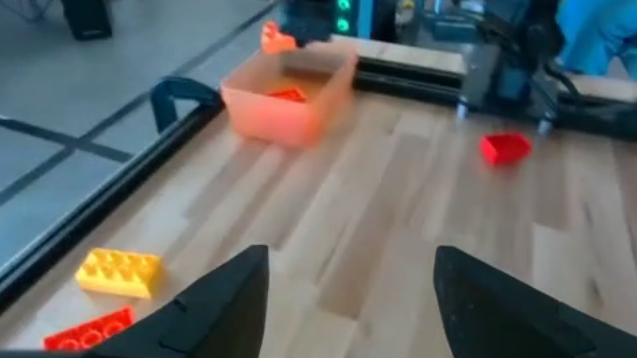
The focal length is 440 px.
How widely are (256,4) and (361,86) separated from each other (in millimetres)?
3364

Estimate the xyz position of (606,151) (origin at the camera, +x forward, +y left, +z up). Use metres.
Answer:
(0.539, -0.359, 0.034)

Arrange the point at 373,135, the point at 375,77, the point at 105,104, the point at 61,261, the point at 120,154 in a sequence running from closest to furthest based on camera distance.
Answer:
the point at 61,261
the point at 373,135
the point at 375,77
the point at 120,154
the point at 105,104

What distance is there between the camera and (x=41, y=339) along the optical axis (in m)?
0.340

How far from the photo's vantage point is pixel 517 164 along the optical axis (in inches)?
20.32

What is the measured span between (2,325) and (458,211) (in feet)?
1.398

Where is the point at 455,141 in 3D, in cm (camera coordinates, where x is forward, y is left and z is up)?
(55.4, -17.4, 4.7)

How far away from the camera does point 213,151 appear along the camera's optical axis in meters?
0.536

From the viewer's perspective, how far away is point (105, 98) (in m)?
2.475

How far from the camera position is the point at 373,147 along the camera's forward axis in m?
0.543

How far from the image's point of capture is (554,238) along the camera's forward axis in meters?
0.424

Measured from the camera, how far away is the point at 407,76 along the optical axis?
0.676 m

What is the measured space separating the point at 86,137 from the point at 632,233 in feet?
7.485

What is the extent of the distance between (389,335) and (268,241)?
146mm

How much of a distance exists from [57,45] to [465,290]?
3636 mm

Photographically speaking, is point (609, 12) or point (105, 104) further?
point (105, 104)

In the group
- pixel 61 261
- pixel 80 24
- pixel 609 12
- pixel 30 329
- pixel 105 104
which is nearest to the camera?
pixel 30 329

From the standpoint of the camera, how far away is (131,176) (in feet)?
1.556

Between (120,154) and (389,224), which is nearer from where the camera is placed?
(389,224)

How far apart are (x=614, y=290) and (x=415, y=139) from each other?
0.273 m

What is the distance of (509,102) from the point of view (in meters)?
0.589

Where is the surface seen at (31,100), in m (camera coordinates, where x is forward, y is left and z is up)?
(2.459, 1.618, 0.444)

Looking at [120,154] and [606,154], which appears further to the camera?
[120,154]
